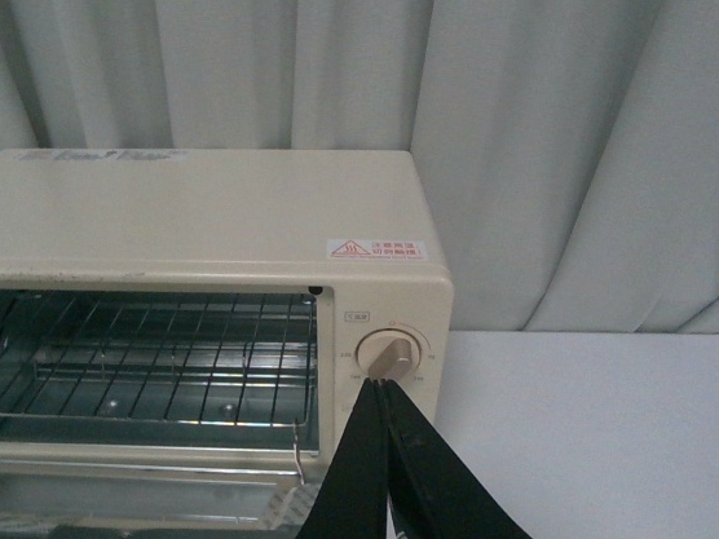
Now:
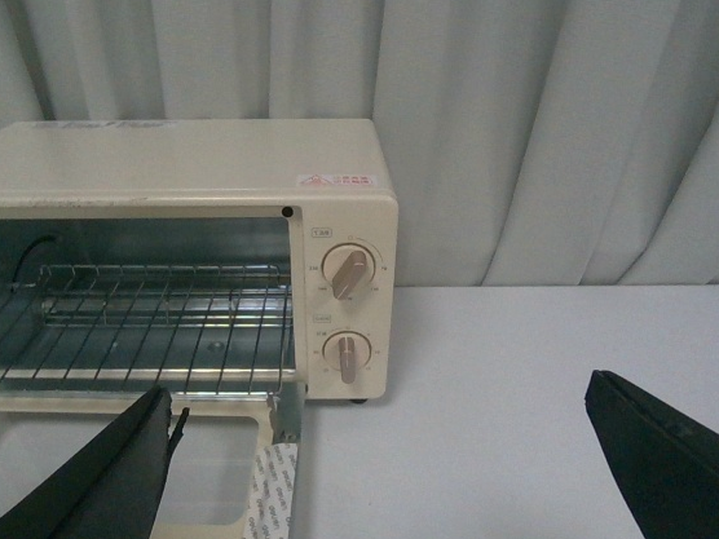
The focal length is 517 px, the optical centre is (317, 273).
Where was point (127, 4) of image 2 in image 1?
[129, 16]
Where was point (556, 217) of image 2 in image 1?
[618, 263]
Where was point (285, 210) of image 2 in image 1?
[313, 288]
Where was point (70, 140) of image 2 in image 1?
[62, 175]
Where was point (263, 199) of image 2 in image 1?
[287, 278]
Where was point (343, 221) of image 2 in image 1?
[384, 304]
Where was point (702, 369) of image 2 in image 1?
out of view
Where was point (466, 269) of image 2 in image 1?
[508, 313]
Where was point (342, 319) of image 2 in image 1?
hidden
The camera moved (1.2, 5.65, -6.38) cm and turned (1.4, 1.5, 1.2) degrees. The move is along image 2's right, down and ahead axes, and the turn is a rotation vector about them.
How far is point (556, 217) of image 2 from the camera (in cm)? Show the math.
Match in image 1: (618, 263)
Lens distortion: small
Without the rotation = (618, 263) rotated by (-1.4, -1.5, -1.2) degrees = (600, 270)
Disparity in y = 270 - 217 = 53 px
Pixels from centre = 270 - 273 = -3 px
Depth = (focal length * move down - pixels from centre * move ahead) / disparity = (517 * 5.65 - (-3) * (-6.38)) / 53 = (2921.05 - 19.14) / 53 = 2901.91 / 53 = 54.8 cm
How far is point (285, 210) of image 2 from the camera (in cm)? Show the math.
Match in image 1: (313, 288)
Lens distortion: small
Without the rotation = (313, 288) rotated by (-1.4, -1.5, -1.2) degrees = (300, 301)
Disparity in y = 301 - 210 = 91 px
Pixels from centre = 301 - 273 = 28 px
Depth = (focal length * move down - pixels from centre * move ahead) / disparity = (517 * 5.65 - 28 * (-6.38)) / 91 = (2921.05 - (-178.64)) / 91 = 3099.69 / 91 = 34.1 cm
